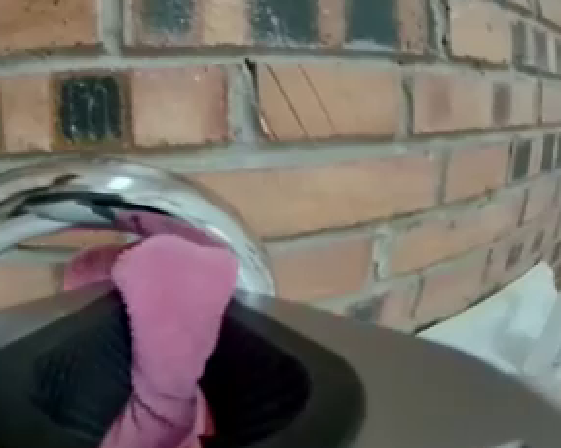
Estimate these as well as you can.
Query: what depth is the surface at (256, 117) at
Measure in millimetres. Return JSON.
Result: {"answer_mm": 170}
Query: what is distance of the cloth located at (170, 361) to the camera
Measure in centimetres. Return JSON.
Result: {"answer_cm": 9.7}
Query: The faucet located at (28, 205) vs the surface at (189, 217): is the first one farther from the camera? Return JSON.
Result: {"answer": false}
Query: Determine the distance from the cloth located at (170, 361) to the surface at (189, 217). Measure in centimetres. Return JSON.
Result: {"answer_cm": 5.0}
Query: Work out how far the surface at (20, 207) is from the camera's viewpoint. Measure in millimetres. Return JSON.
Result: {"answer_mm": 62}
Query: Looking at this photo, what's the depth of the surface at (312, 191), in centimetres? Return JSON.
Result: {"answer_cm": 20.9}
